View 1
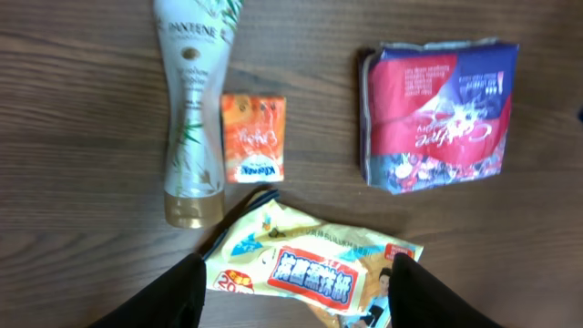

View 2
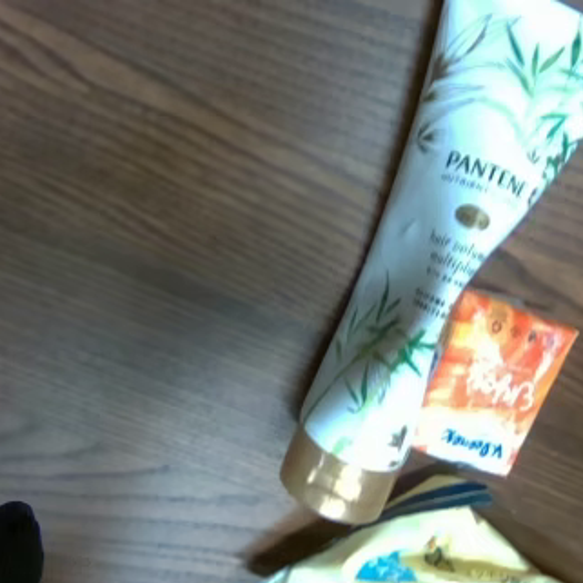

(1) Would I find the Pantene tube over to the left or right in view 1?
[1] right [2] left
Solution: [2] left
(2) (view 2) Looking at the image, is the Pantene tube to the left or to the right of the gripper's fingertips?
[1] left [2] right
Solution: [2] right
